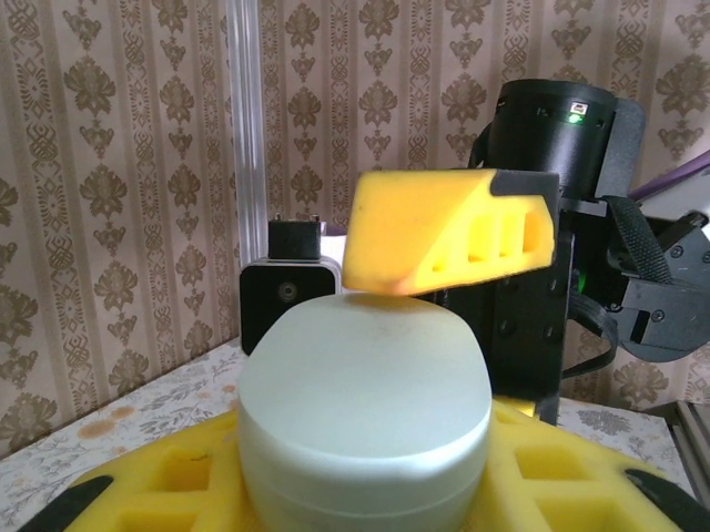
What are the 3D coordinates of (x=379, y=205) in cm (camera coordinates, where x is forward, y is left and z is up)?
(9.5, -0.5, 1.3)

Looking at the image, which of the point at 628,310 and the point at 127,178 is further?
the point at 127,178

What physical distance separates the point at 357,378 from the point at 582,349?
2.246 feet

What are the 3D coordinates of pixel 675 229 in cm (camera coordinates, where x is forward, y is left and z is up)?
(22.0, -16.3, 1.9)

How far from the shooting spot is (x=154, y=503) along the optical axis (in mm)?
56

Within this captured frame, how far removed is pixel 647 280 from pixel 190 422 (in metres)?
0.544

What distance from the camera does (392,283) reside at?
83 millimetres

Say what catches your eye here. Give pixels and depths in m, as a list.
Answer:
- case (365, 411): 0.057 m

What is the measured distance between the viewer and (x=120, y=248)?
62.0cm

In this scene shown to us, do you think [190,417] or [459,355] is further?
[190,417]

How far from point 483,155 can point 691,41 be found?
19.70 inches

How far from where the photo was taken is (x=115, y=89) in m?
0.589

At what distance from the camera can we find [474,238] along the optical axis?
9.7 centimetres

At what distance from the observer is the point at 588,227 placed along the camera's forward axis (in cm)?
22.8

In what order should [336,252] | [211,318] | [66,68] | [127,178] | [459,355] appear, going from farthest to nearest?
[211,318]
[127,178]
[66,68]
[336,252]
[459,355]

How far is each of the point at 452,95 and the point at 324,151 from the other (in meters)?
0.238

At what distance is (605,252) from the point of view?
0.712ft

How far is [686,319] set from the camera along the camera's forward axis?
205 mm
